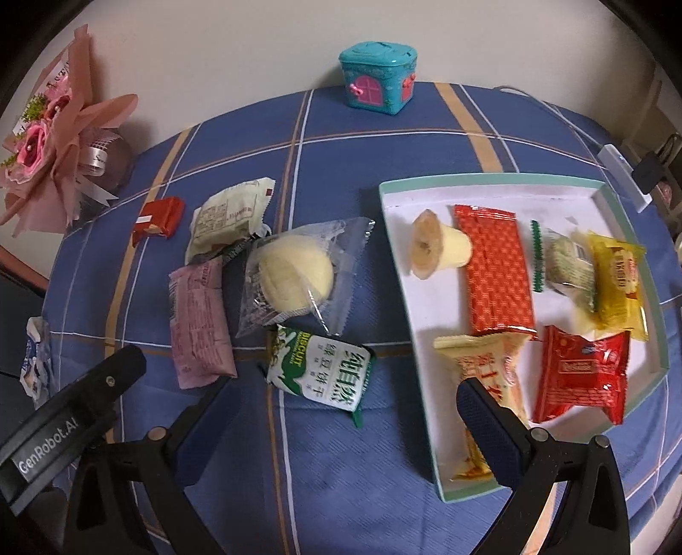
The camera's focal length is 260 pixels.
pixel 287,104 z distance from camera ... 11.9 inches
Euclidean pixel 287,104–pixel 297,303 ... 12.7 inches
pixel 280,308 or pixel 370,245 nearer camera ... pixel 280,308
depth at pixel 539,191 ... 7.8 inches
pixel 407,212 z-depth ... 8.2 inches
